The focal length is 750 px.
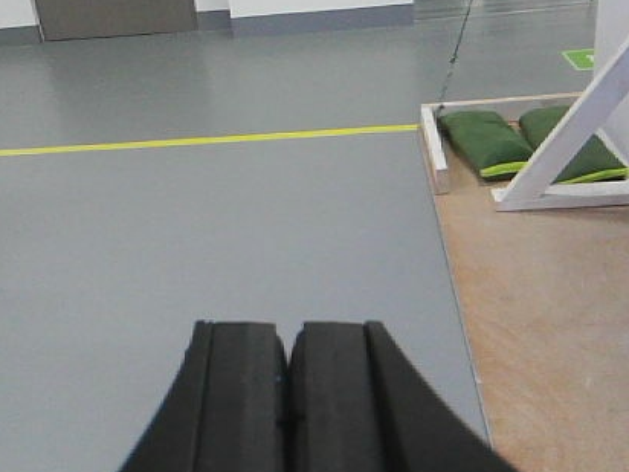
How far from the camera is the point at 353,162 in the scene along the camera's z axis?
7.823ft

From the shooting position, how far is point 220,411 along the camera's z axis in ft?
0.321

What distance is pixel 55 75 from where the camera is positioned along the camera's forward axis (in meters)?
3.616

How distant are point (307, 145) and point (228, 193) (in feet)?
1.289

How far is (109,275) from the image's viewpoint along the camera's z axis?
6.276 ft

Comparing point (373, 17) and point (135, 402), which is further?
point (373, 17)

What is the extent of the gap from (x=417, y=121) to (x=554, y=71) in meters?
0.737

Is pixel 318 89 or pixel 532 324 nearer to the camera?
pixel 532 324

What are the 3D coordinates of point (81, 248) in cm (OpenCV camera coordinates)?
(-63.7, 3.3, 205.3)

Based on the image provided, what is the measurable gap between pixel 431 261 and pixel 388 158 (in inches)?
24.81

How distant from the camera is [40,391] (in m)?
1.544

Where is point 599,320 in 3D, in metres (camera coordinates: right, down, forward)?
(0.573, 0.167, 1.563)

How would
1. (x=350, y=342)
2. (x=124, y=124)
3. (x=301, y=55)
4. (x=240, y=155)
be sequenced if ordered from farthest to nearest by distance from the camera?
(x=301, y=55), (x=124, y=124), (x=240, y=155), (x=350, y=342)

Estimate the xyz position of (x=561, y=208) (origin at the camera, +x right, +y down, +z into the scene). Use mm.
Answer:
(636, -73, 1972)

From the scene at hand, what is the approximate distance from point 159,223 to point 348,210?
1.772 ft

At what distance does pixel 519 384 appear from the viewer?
1425 millimetres

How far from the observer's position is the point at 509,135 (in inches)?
87.39

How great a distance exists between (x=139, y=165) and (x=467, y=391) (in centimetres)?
149.3

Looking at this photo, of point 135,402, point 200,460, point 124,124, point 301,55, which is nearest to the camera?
point 200,460

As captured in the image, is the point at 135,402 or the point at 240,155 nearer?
the point at 135,402

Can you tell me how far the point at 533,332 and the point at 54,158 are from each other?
182.2 centimetres

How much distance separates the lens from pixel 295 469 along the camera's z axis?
9.1cm

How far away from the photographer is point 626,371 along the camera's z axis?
1.424m
